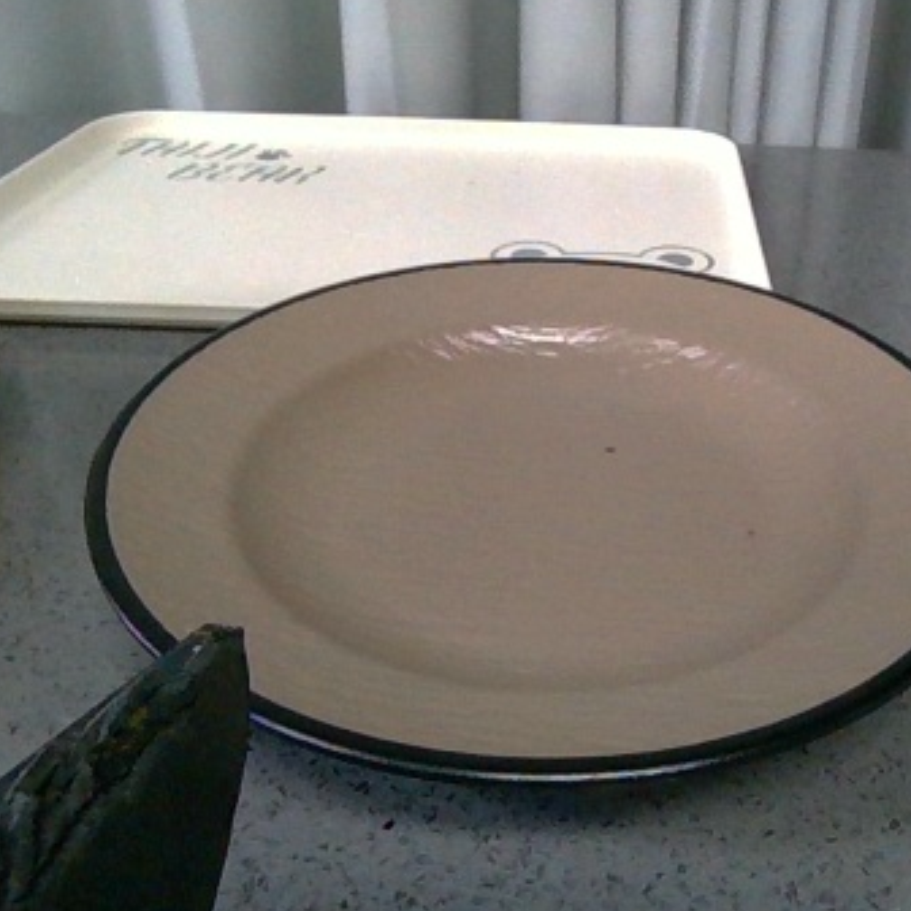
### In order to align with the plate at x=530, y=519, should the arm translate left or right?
left

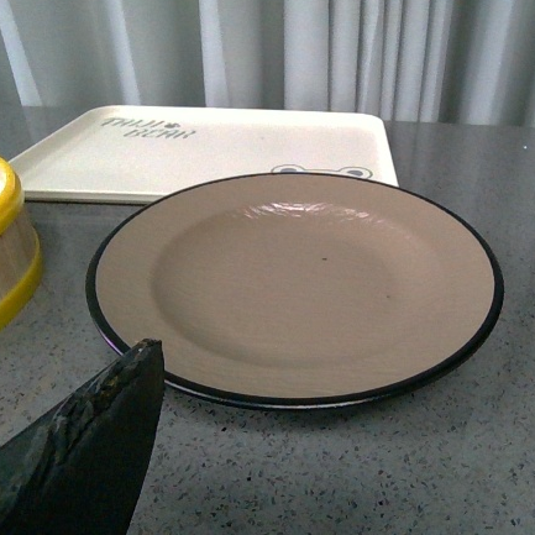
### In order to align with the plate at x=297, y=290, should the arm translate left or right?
left

